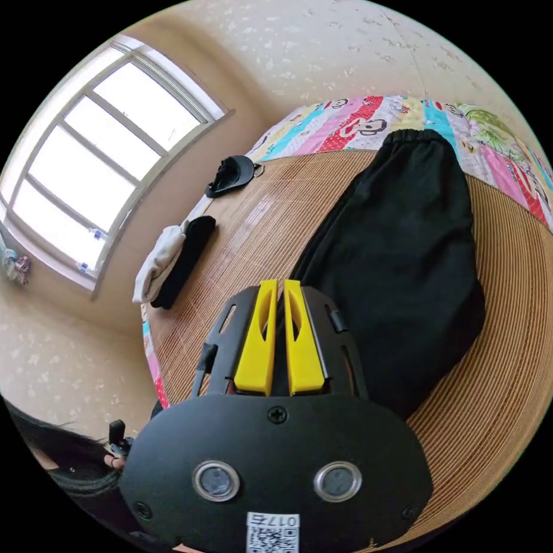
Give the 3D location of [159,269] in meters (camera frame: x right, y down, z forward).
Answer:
(-0.312, -0.024, 0.385)

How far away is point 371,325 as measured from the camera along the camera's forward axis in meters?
0.154

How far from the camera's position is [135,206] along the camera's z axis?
0.912 metres

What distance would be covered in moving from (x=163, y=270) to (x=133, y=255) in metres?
1.033

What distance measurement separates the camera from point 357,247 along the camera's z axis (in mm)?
205

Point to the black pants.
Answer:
(402, 244)

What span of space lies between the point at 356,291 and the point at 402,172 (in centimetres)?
23.5

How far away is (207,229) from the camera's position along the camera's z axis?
462 mm

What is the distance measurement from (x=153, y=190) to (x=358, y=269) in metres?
1.404

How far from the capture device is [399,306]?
0.147 metres

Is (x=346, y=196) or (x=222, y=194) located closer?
(x=346, y=196)

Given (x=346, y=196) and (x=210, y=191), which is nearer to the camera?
(x=346, y=196)

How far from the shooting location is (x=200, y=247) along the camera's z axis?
454 mm

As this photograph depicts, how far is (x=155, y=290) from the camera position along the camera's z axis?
392mm

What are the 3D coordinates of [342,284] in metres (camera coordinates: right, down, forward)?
(0.080, 0.009, 0.195)

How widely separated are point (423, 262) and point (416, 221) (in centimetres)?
6.4

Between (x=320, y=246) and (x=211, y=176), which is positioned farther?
(x=211, y=176)

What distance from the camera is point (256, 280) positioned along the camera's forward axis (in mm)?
283
